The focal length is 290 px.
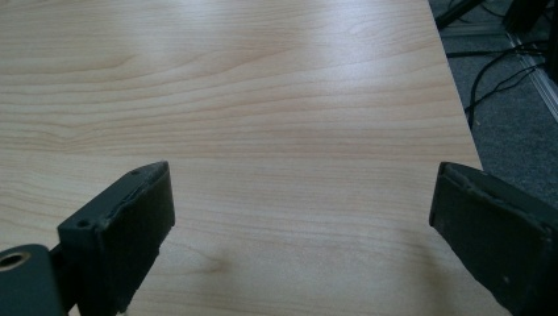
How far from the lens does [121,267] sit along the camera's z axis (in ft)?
0.21

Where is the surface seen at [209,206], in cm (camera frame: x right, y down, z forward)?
(-3.0, 2.1, 12.6)

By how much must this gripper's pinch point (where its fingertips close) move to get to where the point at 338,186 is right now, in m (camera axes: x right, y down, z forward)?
(0.017, 0.006, 0.012)

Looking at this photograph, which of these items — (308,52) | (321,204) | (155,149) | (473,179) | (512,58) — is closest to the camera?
(473,179)

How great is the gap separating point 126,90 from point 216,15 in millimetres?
91

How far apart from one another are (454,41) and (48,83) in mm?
1426

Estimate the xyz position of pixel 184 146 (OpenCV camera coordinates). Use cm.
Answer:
(-4.8, -0.6, 14.7)

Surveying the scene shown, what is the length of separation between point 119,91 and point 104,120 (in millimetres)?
24

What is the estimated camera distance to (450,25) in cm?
126.5

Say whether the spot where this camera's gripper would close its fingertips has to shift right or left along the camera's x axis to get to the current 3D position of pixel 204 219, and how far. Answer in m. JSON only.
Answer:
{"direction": "left", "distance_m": 0.040}

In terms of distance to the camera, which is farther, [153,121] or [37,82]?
[37,82]

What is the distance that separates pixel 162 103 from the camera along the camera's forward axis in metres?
0.17

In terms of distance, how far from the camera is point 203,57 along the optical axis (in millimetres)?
189

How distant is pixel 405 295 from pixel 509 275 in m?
0.04

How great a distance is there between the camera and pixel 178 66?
0.614 feet

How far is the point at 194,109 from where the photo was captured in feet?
0.53

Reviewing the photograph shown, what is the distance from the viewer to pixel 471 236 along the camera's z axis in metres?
0.07

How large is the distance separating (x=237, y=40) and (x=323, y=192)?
0.13 m

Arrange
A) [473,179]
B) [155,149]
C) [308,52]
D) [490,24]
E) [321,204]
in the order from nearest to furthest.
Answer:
[473,179] → [321,204] → [155,149] → [308,52] → [490,24]

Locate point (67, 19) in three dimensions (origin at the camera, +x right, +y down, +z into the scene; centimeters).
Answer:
(-18.4, -12.1, 24.7)

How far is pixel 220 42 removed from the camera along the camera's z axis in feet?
0.65

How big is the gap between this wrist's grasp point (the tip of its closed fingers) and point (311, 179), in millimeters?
16

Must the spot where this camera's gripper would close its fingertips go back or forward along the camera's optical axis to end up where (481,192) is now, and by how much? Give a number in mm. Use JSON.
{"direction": "back", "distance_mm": 42}

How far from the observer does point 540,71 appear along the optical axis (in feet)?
3.40

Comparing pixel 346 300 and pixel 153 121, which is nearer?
pixel 346 300

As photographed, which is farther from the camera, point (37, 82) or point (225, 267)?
point (37, 82)
